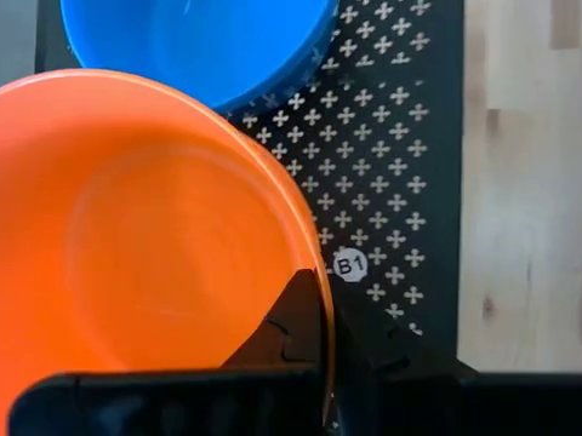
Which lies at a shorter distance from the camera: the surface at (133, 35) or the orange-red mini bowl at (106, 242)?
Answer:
the orange-red mini bowl at (106, 242)
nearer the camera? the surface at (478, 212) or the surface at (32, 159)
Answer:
the surface at (32, 159)
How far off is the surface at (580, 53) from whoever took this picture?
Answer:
292 millimetres
